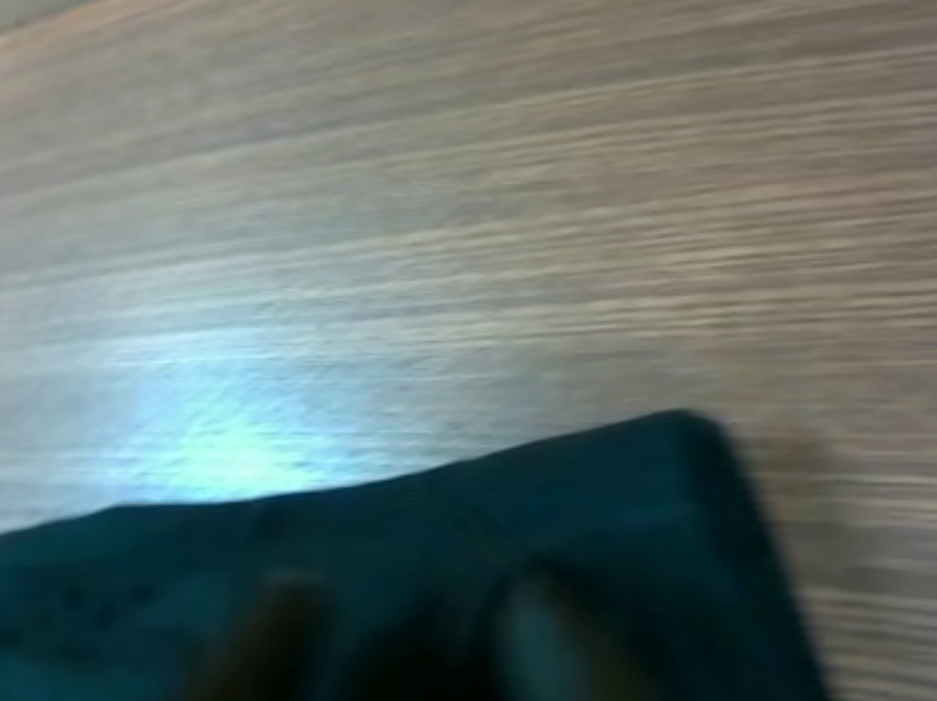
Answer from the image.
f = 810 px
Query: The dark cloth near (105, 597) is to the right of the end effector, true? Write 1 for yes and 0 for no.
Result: 0
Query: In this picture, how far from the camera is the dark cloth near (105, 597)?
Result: 25.1 cm.
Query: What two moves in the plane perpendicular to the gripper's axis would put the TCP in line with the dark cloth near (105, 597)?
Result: Left by 9.4 cm and down by 11.5 cm.
